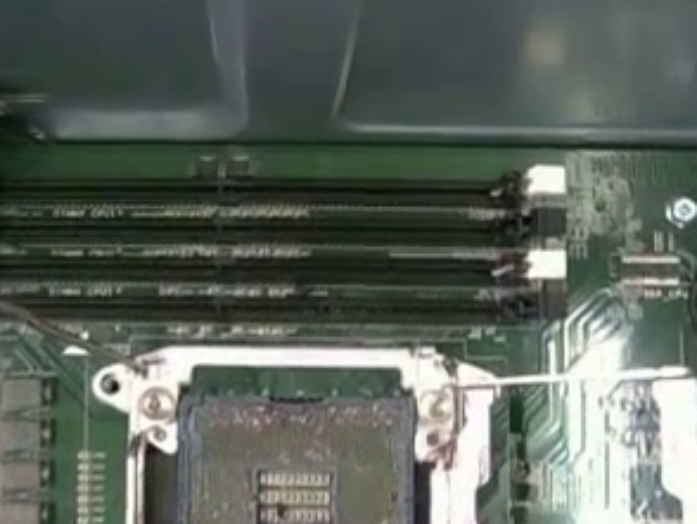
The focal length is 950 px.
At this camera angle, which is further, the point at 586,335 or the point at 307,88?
the point at 586,335

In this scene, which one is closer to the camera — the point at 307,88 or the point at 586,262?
the point at 307,88

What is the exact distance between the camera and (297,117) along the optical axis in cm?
23.5

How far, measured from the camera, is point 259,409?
0.765 ft

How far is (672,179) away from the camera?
257mm

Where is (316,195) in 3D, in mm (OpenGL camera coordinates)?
(-9, 17, -245)

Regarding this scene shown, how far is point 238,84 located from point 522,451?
0.11m

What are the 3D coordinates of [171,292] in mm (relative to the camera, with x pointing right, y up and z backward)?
(-45, -8, -239)

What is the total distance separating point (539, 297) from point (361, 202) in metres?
0.05

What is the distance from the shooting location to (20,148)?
0.24m

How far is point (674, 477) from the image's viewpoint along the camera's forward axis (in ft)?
0.63

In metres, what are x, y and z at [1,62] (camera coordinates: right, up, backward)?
(-0.075, 0.043, -0.203)

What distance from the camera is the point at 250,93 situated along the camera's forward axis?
22.0cm

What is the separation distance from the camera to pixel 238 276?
0.788ft

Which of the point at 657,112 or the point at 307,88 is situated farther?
the point at 657,112

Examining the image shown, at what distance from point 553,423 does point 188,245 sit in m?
0.10

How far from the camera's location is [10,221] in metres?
0.23

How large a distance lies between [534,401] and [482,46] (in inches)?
3.66

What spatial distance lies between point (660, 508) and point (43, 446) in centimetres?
15.6

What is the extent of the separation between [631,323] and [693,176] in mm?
42

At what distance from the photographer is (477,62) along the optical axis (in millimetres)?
206
